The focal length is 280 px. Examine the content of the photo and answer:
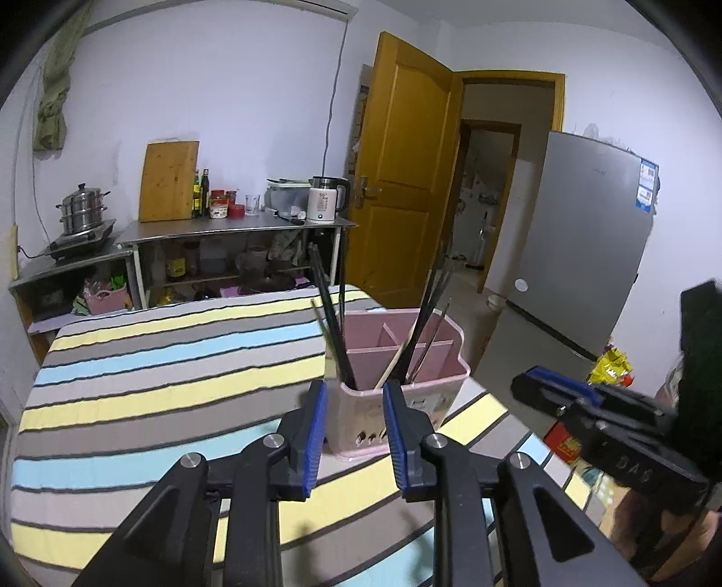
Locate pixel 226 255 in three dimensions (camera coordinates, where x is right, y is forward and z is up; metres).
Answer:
(-0.733, 1.410, 0.338)

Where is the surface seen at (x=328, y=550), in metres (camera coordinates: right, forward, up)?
(-0.026, 0.188, -0.217)

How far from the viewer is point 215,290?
146.8 cm

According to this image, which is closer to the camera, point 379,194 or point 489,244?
point 379,194

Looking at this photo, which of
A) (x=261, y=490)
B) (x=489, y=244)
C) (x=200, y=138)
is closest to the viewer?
(x=261, y=490)

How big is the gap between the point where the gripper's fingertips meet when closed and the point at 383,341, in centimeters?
19.6

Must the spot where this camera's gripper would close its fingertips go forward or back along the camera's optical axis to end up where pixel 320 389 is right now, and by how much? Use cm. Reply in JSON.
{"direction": "back", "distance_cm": 2.0}

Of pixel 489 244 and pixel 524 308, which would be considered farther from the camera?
pixel 489 244

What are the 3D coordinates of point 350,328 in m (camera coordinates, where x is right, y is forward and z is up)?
(-0.008, 0.315, -0.015)

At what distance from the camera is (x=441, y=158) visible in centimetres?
166.1

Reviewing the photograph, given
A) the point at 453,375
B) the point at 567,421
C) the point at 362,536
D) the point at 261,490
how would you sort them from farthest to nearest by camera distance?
1. the point at 453,375
2. the point at 362,536
3. the point at 567,421
4. the point at 261,490

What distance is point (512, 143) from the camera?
7.763ft

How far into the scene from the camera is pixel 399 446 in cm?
7.9

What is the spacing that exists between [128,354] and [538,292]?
126.1 cm

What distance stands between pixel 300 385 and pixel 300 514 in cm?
19.2

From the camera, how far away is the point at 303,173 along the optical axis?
1.56 m

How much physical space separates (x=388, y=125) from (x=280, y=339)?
145.0cm

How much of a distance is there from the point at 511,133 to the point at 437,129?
152.2cm

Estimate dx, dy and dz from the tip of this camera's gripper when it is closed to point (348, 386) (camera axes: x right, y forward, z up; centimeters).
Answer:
(-0.8, 12.1, -3.1)

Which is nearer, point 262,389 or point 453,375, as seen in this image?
point 453,375

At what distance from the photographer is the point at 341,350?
0.23m

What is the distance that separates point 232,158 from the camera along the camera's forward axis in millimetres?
1268

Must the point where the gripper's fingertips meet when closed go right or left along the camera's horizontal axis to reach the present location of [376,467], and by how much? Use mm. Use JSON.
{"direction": "right", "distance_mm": 22}

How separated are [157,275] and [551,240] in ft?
6.01

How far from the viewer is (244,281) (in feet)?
4.57

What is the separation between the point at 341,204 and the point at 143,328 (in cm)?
113.9

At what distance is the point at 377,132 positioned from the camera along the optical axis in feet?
4.29
